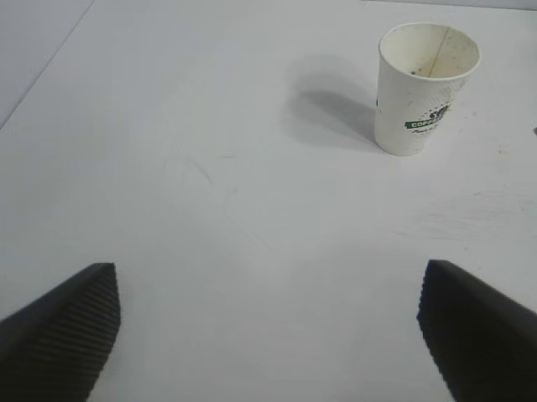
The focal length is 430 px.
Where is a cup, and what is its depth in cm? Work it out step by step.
Pixel: (430, 59)
Opposite edges: (380, 63), (449, 107)
Span in the image = √((449 − 380)² + (107 − 63)²) = 82 px
Physical span ≈ 7.4 cm
Distance = focal length × physical span ÷ span in the image = 430 × 7.4 ÷ 82 = 38.8 cm
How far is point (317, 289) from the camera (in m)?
0.378
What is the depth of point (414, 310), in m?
0.365
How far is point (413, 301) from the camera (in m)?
0.369
